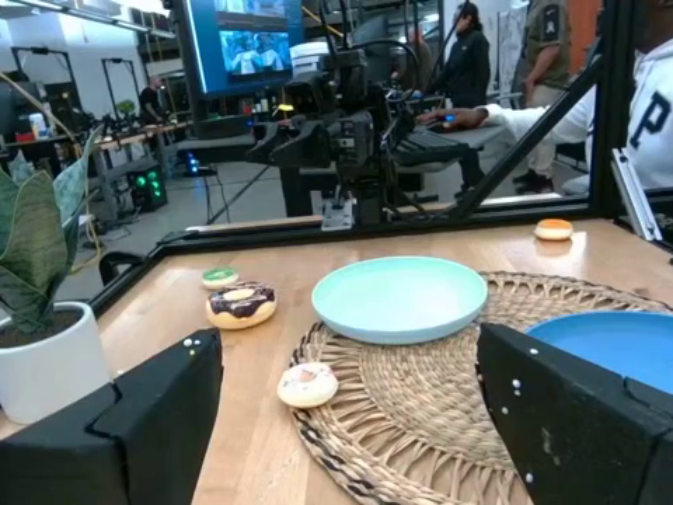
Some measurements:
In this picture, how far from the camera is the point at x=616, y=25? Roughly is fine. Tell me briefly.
Close to 62cm.

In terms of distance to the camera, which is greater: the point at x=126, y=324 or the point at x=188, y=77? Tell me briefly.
Looks like the point at x=188, y=77.

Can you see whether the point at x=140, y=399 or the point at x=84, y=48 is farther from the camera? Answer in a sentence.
The point at x=84, y=48 sits farther back.

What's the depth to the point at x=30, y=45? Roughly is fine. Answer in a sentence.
The depth is 409cm.

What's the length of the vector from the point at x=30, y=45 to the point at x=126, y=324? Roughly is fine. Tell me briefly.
Approximately 489cm.

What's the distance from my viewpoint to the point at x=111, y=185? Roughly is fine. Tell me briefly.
Roughly 380cm from the viewpoint.

